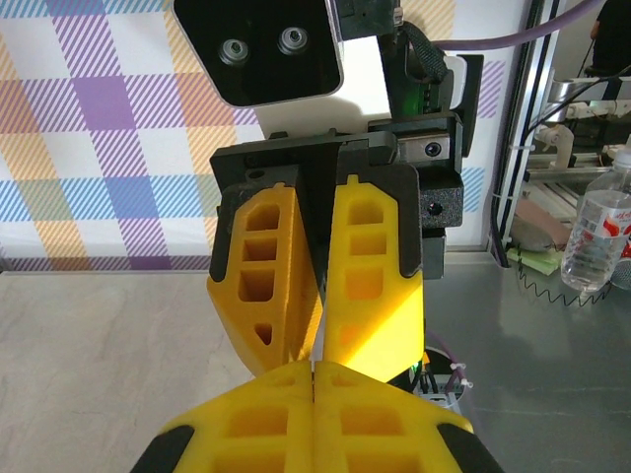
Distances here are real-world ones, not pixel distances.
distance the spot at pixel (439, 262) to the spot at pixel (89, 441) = 47.1cm
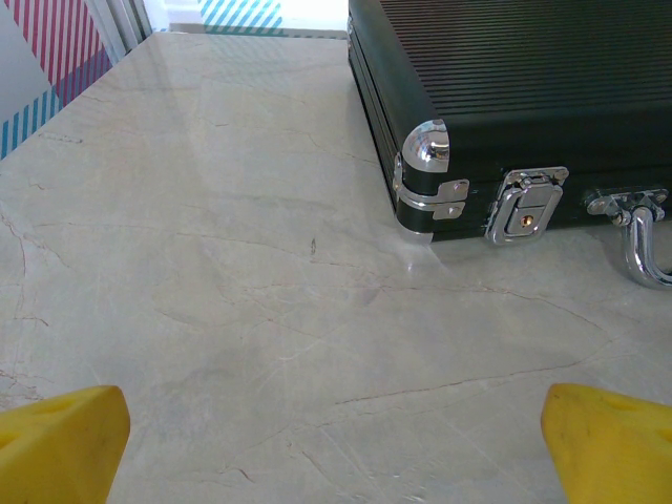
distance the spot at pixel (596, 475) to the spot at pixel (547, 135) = 12.6cm
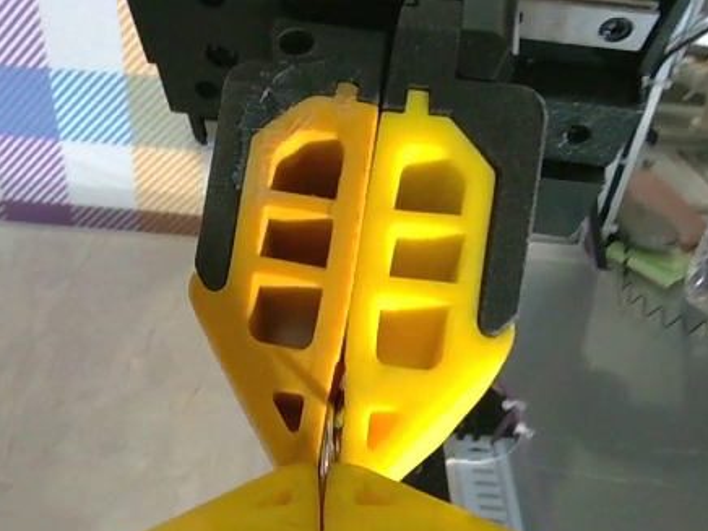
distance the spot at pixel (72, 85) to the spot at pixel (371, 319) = 72.6cm
